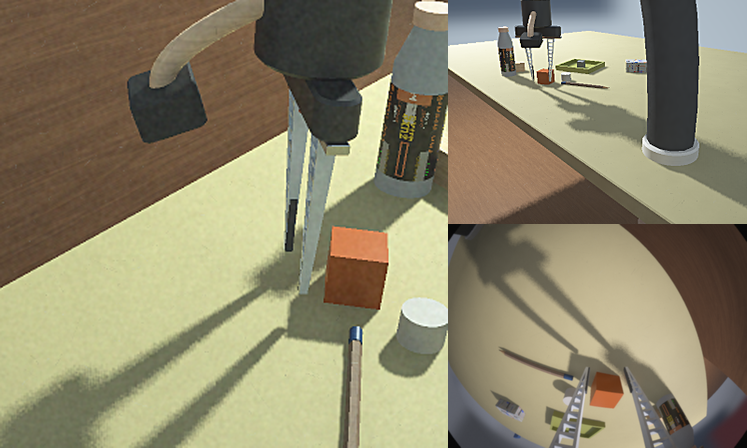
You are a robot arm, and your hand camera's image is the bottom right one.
[request] I want to know how far the box near (510, 410) is from the camera. Use centimeters.
[reply] 18.6 centimeters
[request] From the camera, how far is the bottle near (676, 422)? Use centimeters.
[reply] 11.7 centimeters
[request] I need the actual distance from the tray near (584, 429) to the bottle near (676, 422), not the on-screen one. Use centimeters.
[reply] 23.8 centimeters
[request] is the cylinder near (569, 395) more distant from the lens than the cube near (606, 391)
True or false?
[reply] true
[request] I'm checking: the tray near (584, 429) further than 12 centimeters from the camera? True or false?
[reply] true
[request] Find the distance between the box near (510, 410) and the cube near (606, 391). Use centimeters.
[reply] 29.4 centimeters
[request] For this image, determine the depth of pixel (597, 270). Use centimeters.
[reply] 10.9 centimeters
